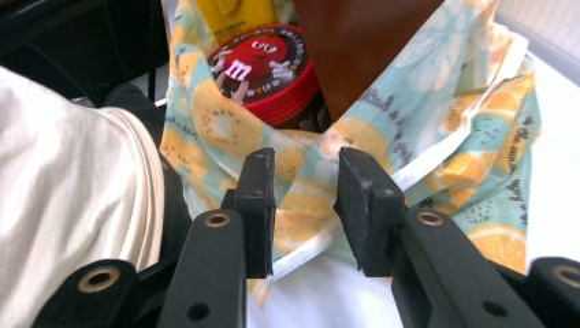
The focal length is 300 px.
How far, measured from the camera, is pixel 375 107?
4.40 inches

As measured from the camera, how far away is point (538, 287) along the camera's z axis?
58mm

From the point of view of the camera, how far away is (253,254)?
78mm

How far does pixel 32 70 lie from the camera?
0.421 meters

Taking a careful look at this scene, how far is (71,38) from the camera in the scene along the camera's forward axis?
1.282 feet

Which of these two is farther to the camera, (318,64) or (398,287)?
(318,64)

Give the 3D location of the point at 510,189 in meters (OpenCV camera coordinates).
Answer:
(0.110, 0.013, 0.147)

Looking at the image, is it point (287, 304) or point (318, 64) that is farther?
point (287, 304)

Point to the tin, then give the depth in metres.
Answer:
(264,71), 0.142 metres

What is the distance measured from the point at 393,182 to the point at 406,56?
5.4 centimetres

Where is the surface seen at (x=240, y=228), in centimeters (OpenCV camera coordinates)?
(-1.1, 1.5, 6.7)

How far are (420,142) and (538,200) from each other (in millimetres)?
83

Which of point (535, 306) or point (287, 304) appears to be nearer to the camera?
point (535, 306)

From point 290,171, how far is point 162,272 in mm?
66

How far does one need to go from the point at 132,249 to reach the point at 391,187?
198mm

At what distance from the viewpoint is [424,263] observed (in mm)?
59

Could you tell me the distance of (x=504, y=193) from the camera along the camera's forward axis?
0.481 ft

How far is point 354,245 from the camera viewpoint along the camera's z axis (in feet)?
0.282
